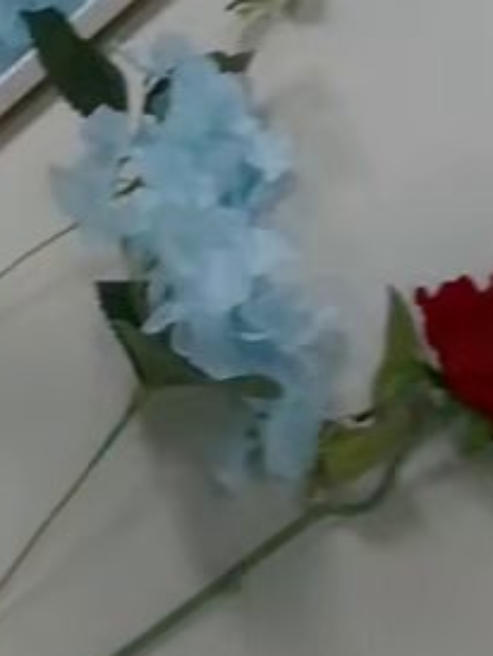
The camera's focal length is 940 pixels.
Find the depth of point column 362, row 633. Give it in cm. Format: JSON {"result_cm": 40}
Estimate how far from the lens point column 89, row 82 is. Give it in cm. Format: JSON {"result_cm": 59}
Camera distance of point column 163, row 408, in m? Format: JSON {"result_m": 0.55}
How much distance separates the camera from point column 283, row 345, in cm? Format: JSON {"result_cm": 43}
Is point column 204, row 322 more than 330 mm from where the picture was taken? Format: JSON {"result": true}
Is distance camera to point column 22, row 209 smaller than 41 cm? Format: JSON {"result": false}
